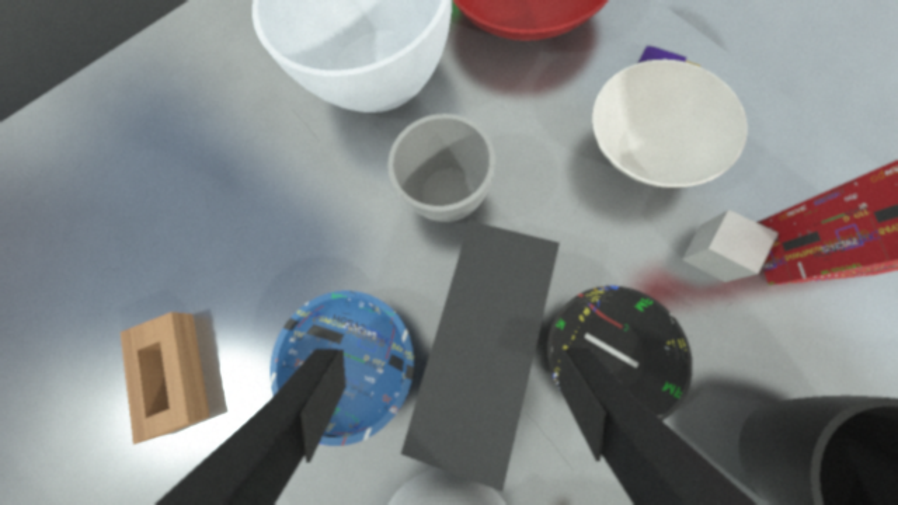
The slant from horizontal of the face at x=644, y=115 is 43 deg.
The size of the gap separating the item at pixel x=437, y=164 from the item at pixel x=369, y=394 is 6.2 centimeters.
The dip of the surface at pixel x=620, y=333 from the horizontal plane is 0 deg.
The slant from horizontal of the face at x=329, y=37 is 58 deg.
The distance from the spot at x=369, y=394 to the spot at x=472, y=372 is 8.3 centimeters.
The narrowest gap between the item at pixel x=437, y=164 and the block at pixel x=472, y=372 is 0.8 centimeters.
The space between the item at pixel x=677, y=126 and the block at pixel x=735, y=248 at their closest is 2.2 centimeters.
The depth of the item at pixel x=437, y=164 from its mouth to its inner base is 4.8 centimeters.
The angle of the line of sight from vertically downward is 16 deg.
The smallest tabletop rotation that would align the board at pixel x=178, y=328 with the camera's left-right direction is 69 deg.
